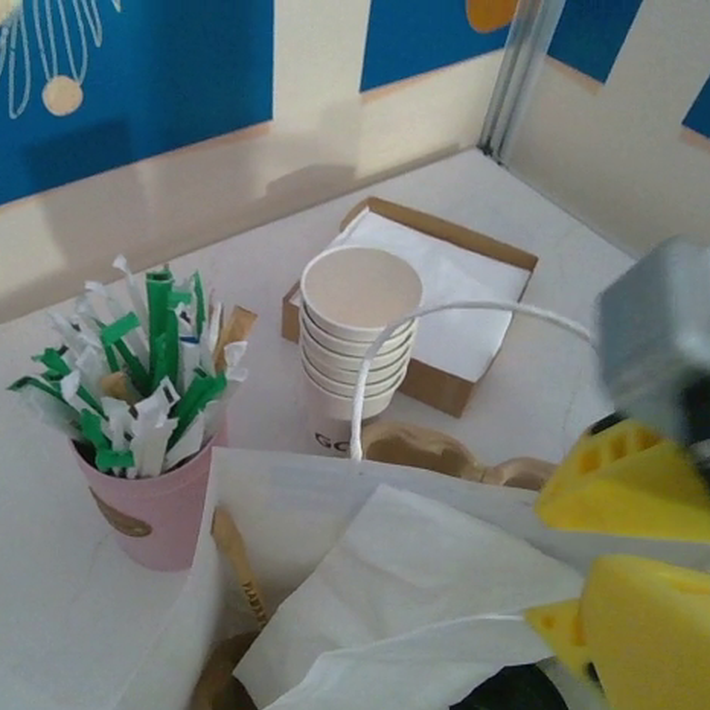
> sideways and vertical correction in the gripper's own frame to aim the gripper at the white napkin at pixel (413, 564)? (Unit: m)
It's 0.063 metres right and 0.135 metres down in the gripper's frame.
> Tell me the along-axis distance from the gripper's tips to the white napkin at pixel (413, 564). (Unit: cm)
14.4 centimetres.
